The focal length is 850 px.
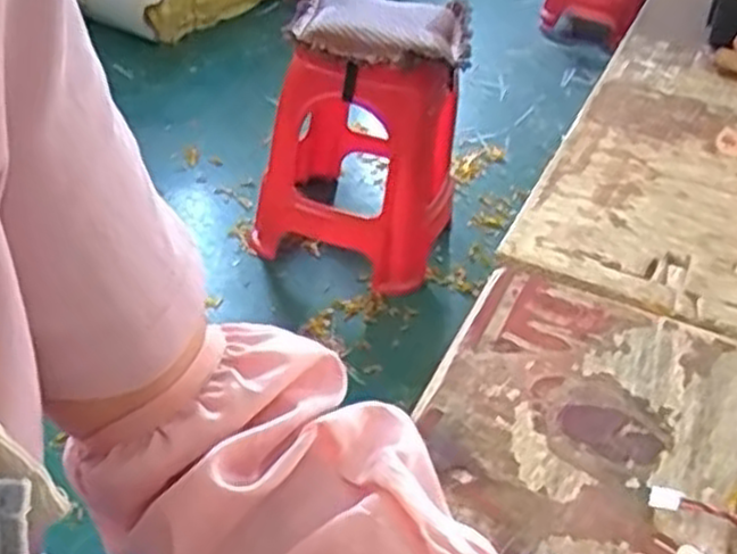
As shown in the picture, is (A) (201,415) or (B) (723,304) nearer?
(A) (201,415)

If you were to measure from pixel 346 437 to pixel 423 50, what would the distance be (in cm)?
134.3

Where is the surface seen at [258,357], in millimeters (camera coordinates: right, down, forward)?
(-41, 30, 319)

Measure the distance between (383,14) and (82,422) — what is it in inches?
62.63

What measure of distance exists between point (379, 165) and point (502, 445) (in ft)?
6.166

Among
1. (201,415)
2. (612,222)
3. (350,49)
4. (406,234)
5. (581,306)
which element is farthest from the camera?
(406,234)

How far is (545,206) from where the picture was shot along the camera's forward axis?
609mm

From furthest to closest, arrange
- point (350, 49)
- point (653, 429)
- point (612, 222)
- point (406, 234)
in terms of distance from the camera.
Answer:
point (406, 234) > point (350, 49) > point (612, 222) > point (653, 429)

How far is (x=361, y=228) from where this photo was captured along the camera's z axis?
5.807 feet

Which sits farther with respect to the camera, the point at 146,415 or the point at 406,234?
the point at 406,234

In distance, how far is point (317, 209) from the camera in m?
1.792

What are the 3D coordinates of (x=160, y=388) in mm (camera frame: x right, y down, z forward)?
(-75, 40, 304)

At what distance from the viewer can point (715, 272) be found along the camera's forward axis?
22.24 inches

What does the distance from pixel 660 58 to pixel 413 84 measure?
0.709 m

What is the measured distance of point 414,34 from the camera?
171.6cm

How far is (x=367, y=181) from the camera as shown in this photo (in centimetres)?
223.3

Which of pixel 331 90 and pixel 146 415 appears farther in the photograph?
pixel 331 90

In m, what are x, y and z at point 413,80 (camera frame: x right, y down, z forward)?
(0.082, -0.361, 1.565)

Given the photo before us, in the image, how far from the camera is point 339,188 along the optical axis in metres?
2.213

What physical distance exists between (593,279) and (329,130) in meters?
1.591

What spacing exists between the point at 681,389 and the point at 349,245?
134.4 centimetres

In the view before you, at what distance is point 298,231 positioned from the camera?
6.022 feet

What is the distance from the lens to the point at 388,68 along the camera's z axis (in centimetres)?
156.0
